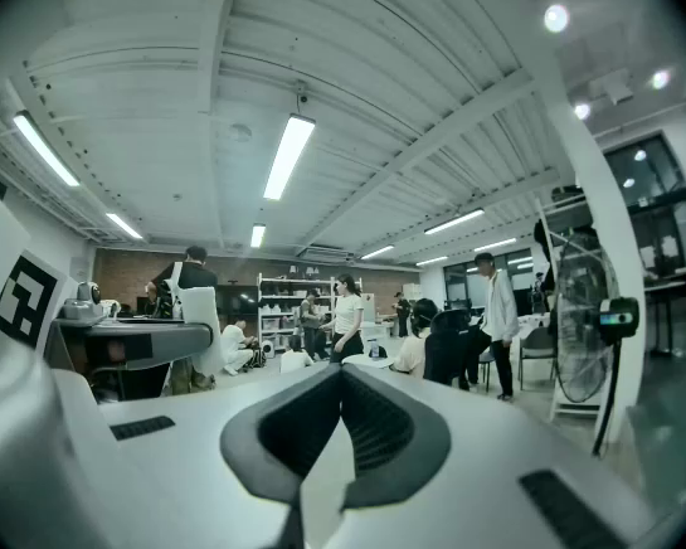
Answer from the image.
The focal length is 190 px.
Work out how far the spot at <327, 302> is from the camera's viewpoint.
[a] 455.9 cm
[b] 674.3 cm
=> [a]
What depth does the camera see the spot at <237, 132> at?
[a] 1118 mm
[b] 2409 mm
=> [a]
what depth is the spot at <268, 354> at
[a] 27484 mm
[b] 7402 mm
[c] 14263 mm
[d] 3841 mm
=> [d]
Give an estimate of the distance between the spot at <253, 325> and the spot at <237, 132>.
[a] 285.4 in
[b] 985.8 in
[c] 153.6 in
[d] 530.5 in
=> [c]
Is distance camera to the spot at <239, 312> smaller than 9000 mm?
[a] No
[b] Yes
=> [b]
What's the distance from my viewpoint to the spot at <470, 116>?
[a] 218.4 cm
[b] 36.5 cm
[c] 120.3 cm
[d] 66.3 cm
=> [c]
